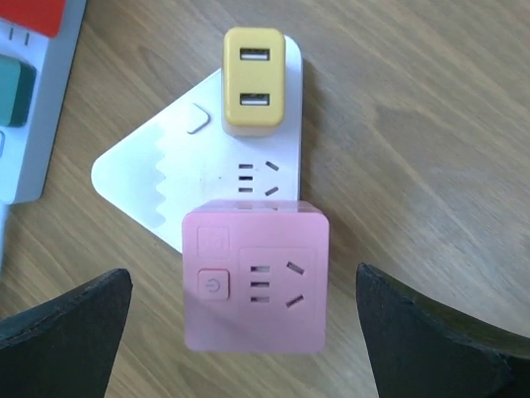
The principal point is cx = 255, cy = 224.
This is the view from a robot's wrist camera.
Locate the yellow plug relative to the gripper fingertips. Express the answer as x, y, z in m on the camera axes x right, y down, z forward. (0.005, -0.087, 0.009)
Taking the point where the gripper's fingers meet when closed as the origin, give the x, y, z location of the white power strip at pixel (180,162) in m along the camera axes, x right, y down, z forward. (-0.036, -0.052, 0.062)
